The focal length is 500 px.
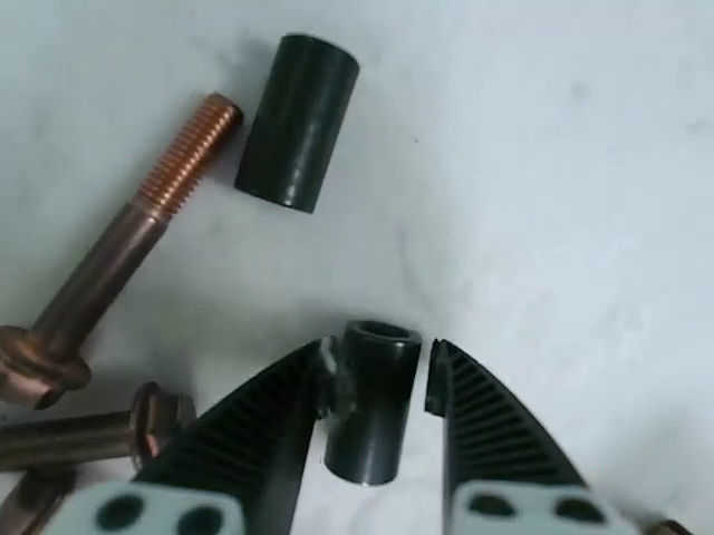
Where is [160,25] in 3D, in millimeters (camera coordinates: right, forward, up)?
(-48, 118, 57)

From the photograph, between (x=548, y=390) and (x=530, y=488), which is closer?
(x=530, y=488)

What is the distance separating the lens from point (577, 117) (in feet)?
0.440

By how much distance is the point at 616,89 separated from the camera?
0.446 feet

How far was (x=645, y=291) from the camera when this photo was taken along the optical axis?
14.8 cm

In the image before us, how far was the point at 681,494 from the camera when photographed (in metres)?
0.157

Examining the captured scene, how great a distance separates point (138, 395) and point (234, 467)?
0.130ft

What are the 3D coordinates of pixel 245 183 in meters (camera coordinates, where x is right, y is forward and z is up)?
(-0.027, 0.114, 0.019)

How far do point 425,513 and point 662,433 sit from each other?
0.246ft

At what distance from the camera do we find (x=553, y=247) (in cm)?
13.7

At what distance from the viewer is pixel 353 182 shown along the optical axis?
12.6 centimetres

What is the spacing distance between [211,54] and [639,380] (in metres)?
0.147

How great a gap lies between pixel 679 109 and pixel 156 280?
14.9 cm

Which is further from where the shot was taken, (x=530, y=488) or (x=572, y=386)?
(x=572, y=386)

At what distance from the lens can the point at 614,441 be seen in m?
0.148

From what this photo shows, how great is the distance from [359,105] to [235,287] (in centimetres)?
5.4

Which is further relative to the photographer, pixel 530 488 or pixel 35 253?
pixel 35 253

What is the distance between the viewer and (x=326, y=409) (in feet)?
0.389

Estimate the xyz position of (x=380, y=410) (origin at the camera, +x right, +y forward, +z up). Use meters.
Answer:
(0.003, 0.121, -0.034)

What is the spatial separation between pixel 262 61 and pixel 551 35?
0.242ft

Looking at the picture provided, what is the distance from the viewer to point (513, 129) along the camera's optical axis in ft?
0.429
